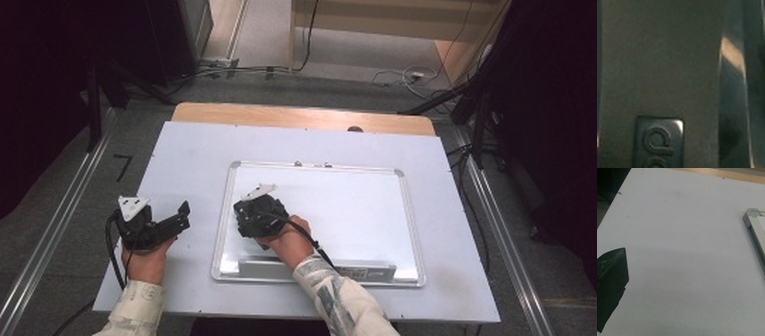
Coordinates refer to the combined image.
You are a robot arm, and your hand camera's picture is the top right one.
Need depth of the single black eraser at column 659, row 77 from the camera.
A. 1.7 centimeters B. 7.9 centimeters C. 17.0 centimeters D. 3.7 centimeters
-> B.
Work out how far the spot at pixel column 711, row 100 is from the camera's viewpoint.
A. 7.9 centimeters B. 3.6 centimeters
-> A.
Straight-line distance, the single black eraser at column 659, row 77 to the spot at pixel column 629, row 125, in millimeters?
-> 12 millimeters.
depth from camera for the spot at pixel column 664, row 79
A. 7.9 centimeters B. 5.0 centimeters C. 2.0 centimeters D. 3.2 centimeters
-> A.
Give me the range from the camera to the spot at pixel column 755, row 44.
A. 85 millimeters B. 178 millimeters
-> A.
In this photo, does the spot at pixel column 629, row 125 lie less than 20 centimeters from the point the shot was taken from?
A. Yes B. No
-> A.
